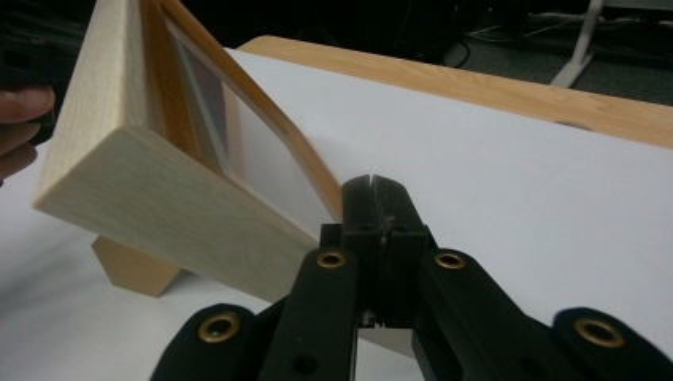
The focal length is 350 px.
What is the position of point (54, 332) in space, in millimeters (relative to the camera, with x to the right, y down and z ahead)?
(-208, 105, 253)

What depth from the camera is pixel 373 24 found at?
58.04 inches

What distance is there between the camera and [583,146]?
29.0cm

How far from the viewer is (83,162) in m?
0.06

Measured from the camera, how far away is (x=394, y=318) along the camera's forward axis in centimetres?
8.3

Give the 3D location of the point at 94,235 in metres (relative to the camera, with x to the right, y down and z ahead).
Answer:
(-0.225, 0.042, 0.320)

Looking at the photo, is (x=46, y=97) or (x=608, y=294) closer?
(x=46, y=97)

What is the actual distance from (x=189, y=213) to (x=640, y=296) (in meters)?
0.25

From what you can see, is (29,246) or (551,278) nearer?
(551,278)

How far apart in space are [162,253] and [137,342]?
0.20m

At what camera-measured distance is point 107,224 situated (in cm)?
7.0

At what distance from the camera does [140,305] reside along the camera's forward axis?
0.26 m

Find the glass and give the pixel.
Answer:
[262,170]

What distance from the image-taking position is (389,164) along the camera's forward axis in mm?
318

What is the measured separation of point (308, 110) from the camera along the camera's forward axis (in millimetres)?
405

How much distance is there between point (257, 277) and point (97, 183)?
4.7 centimetres

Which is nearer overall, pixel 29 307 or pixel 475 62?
pixel 29 307
